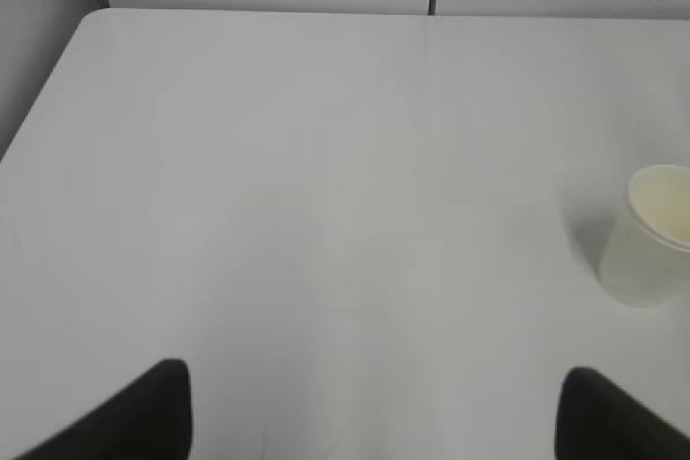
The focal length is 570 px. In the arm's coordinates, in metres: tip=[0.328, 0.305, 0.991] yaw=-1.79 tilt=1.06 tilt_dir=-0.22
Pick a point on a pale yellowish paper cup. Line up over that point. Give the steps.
Pale yellowish paper cup: at (667, 237)
Where the gripper would land: below the image
Error right in the image ≈ 0.178 m
Error up in the image ≈ 0.173 m
Image right, in the arm's axes = (cos(yaw), sin(yaw)) = (cos(-1.79), sin(-1.79)) = (-0.217, -0.976)
Image up, in the arm's axes = (-sin(yaw), cos(yaw)) = (0.976, -0.217)
Move = error right × image right + error up × image up = 0.178 × (-0.217, -0.976) + 0.173 × (0.976, -0.217) = (0.130, -0.211) m
Goal = tip + move = (0.328, 0.305) + (0.130, -0.211) = (0.458, 0.094) m
Length of the move = √(0.130² + (-0.211)²) = 0.248 m
Lined up to begin with (within 0.02 m)? 0.248 ≥ 0.02, so no
